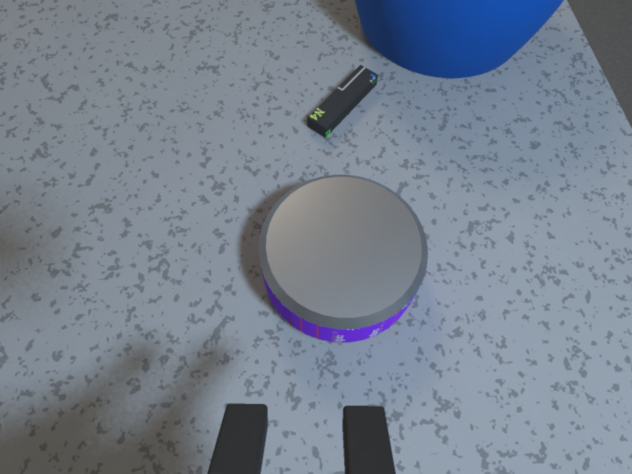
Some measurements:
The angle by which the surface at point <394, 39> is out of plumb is 14°.
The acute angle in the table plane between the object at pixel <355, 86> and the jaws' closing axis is 53°.
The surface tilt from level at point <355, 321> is 44°.
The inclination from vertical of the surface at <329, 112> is 90°.
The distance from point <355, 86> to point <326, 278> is 14.7 cm.
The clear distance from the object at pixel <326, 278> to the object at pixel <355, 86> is 4.8 cm.
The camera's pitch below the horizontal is 64°.
